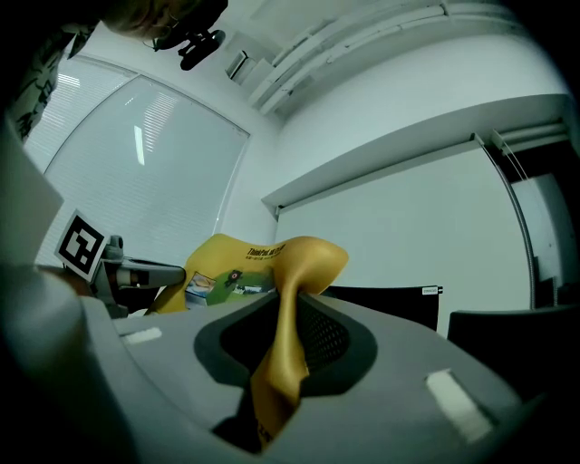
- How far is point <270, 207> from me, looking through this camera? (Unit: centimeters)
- Estimated at 101 centimeters.
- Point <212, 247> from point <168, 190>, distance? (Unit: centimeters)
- The distance is about 65 centimeters.
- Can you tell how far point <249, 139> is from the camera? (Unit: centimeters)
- Its depth is about 100 centimeters.
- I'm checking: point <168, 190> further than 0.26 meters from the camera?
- Yes
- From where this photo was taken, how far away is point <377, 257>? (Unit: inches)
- 19 inches or so.
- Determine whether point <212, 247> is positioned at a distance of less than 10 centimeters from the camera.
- No
